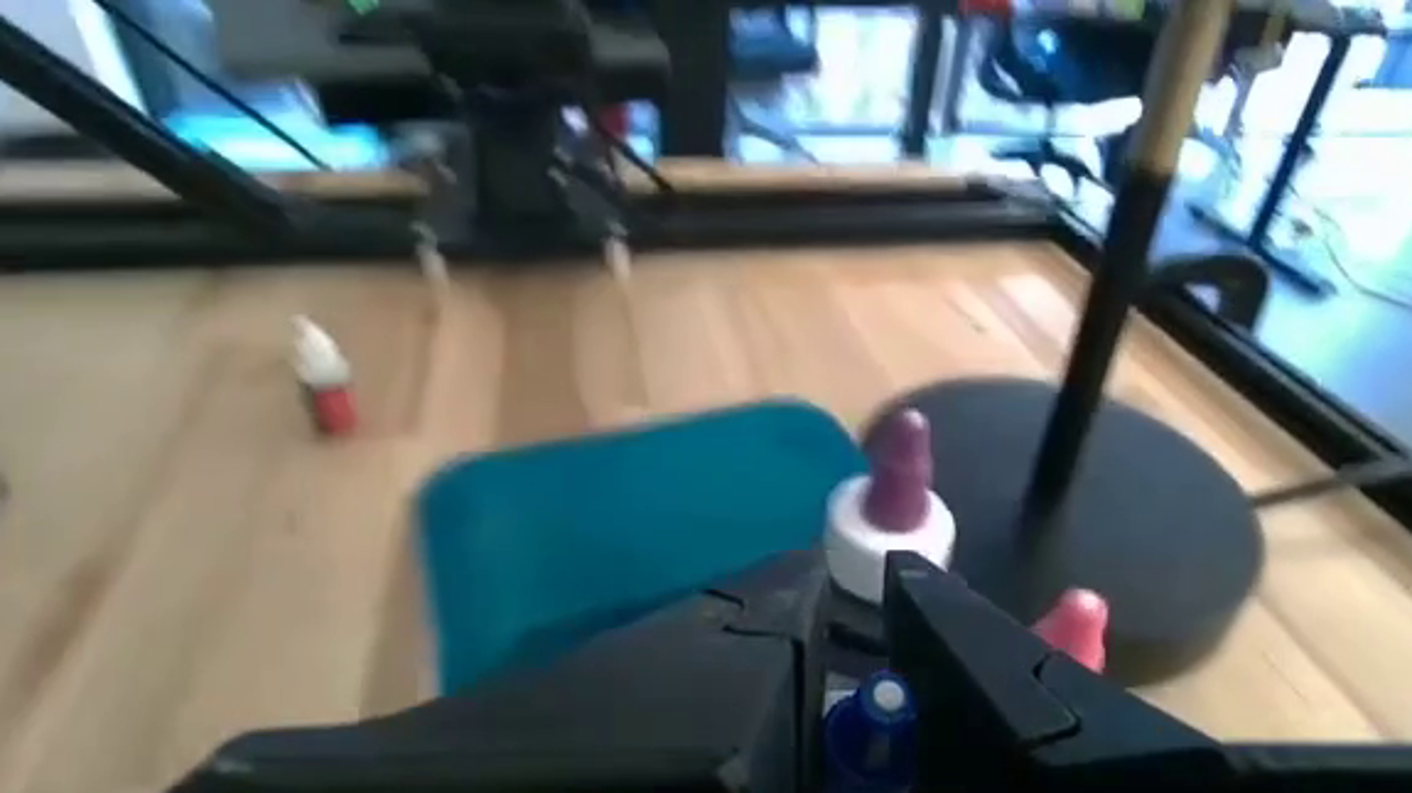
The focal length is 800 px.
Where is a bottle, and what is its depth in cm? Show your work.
Pixel: (320, 364)
Opposite edges: (317, 327), (330, 434)
Size in the image = sqrt((330 - 317)^2 + (434 - 327)^2) = 108 px
True size: about 4.5 cm
Distance = focal length * true size / size in the image = 800 * 4.5 / 108 = 33.3 cm
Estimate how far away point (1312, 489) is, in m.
0.32
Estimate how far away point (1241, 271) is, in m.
0.47
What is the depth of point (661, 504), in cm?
25.6
